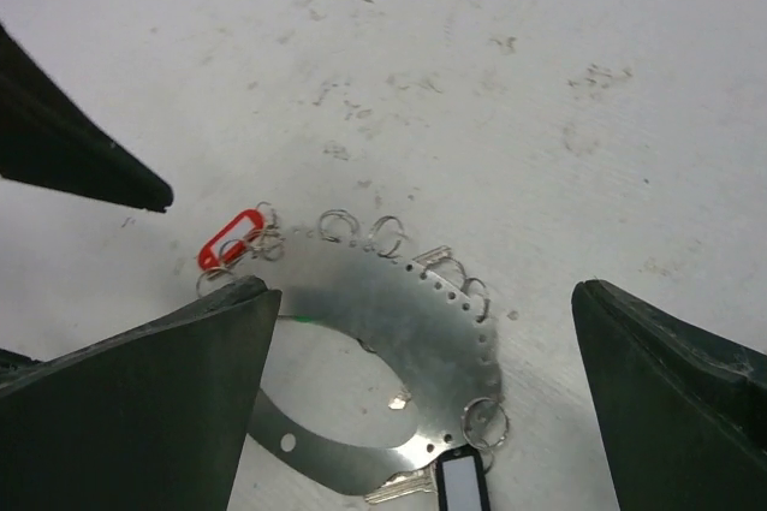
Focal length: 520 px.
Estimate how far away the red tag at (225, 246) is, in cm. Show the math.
Real size: about 5.0 cm
Edge pixels: (201, 269), (262, 214)
Apparent size = sqrt((262 - 201)^2 + (269 - 214)^2) = 82 px
Depth = focal length * real size / apparent size = 520 * 5.0 / 82 = 31.7 cm
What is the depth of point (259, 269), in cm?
31.3
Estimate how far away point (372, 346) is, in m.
0.28
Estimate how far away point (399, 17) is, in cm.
38.6
